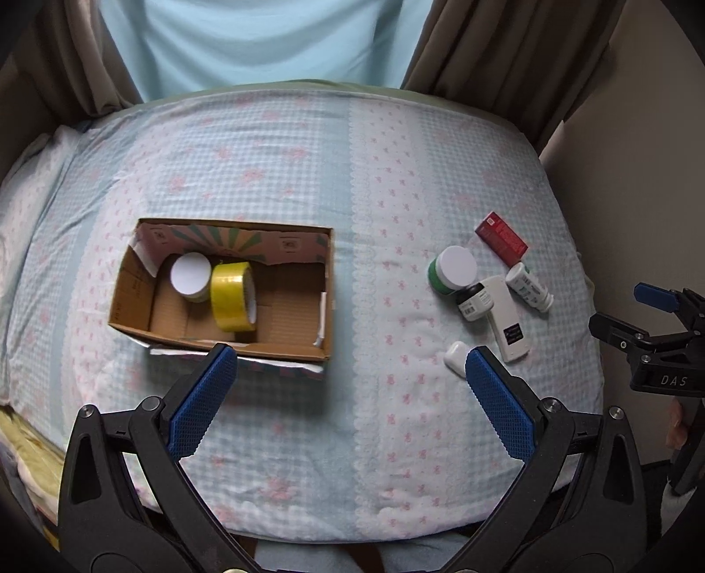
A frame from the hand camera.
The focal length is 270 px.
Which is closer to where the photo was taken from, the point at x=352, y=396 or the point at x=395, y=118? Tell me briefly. It's the point at x=352, y=396.
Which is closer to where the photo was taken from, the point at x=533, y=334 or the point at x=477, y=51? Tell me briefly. It's the point at x=533, y=334.
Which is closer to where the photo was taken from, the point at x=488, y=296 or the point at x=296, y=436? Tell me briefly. It's the point at x=296, y=436.
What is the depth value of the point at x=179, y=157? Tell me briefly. 50.2 cm or so.
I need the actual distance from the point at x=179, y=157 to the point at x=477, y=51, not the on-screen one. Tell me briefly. The distance is about 87.6 cm.
